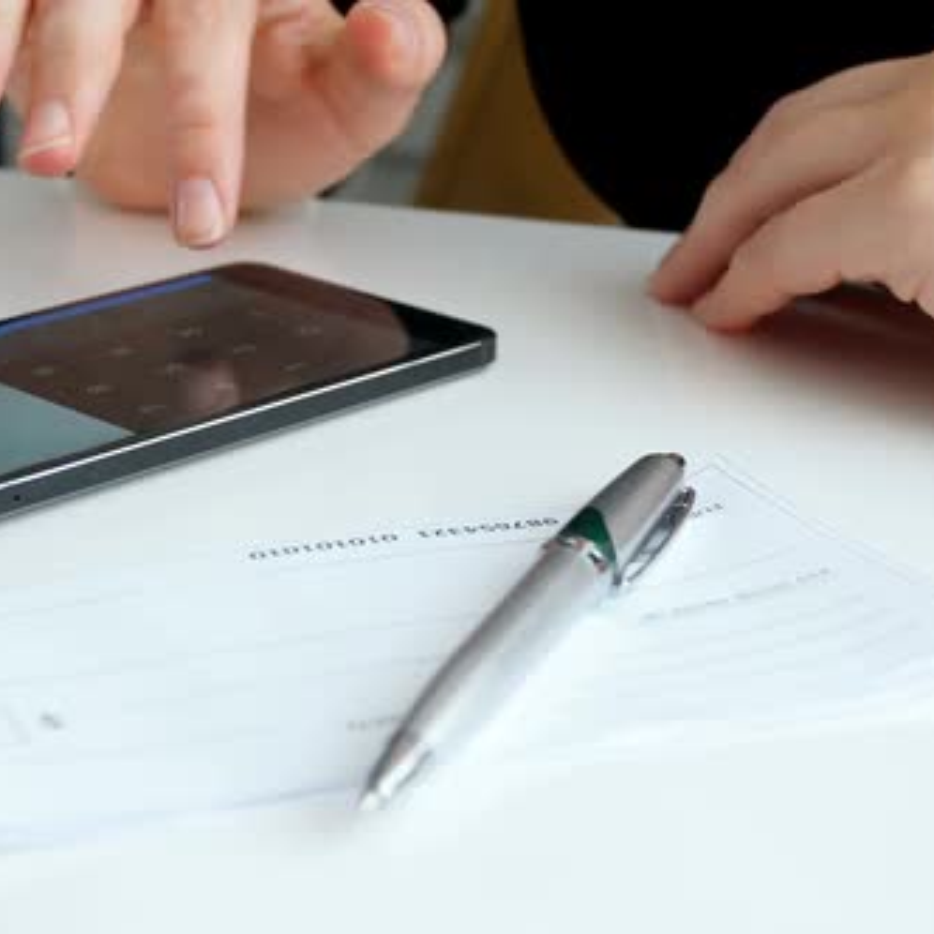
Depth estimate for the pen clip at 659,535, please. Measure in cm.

51.4 centimeters

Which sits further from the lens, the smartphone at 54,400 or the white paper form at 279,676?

the smartphone

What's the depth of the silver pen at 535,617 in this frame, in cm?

46.4 centimeters

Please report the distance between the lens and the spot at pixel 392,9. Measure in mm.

685 millimeters

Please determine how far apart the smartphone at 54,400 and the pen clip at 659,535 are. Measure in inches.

4.7 inches

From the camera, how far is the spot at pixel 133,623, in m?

0.472 meters

